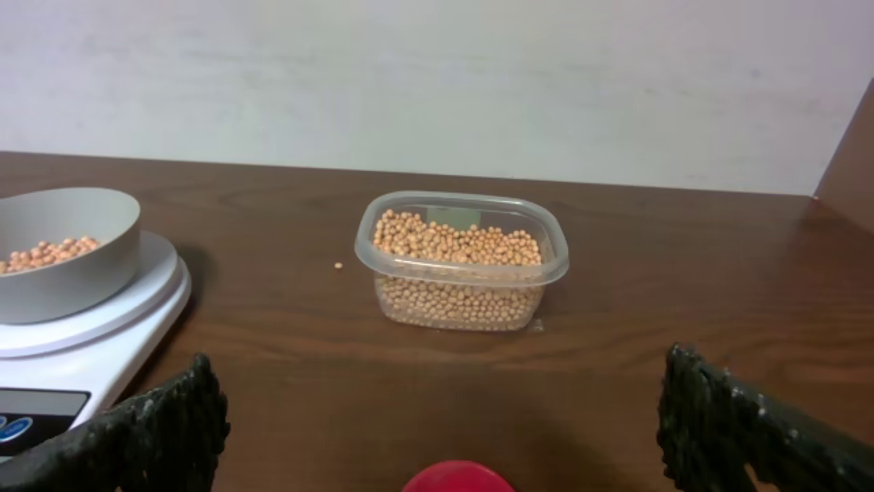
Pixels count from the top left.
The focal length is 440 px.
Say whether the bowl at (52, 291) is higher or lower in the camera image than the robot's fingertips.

higher

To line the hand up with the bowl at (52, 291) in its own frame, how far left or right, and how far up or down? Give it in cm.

left 22.8 centimeters, down 6.4 centimeters

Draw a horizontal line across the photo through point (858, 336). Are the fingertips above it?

no

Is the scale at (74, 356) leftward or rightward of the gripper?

left

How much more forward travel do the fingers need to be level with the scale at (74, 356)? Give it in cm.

15.1 centimeters

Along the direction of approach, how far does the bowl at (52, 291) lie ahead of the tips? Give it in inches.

6.0 inches

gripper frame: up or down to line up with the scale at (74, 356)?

down

